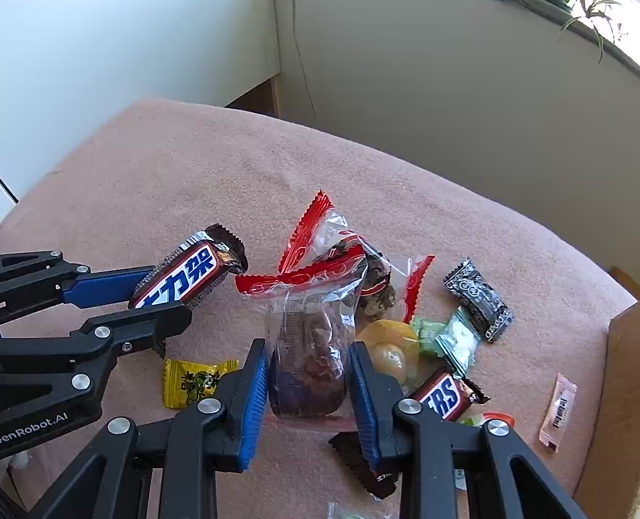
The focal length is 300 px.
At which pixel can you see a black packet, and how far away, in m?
[480, 294], 0.165 m

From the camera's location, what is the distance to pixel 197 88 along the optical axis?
46.6 cm

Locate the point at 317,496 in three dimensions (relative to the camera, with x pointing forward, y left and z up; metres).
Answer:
(0.115, 0.000, -0.117)

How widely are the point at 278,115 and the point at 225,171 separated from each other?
1.993ft

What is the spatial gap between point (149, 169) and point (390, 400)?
10.85 inches

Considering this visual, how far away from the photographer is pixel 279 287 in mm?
110

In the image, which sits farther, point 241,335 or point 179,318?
point 241,335

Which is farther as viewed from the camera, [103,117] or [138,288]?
[103,117]

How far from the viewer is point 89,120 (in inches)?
12.07

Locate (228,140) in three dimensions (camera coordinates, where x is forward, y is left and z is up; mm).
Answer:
(258, 85, 113)

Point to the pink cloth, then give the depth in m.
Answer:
[186,180], 0.231 m

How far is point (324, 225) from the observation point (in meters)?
0.166

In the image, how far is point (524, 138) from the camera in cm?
45.6

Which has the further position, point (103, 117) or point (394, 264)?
point (103, 117)

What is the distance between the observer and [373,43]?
47.5 centimetres

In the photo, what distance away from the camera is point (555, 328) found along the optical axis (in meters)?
0.158

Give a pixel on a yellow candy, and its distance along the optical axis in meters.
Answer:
(194, 380), 0.139 meters

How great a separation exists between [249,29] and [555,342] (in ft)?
2.284

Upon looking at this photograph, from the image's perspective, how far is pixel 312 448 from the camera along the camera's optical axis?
12.9 cm

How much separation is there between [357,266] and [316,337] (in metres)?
0.032

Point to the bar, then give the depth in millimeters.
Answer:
(191, 277), 140 millimeters

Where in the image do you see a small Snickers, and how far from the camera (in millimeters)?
(443, 397), 125 millimeters

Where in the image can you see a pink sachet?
[558, 412]
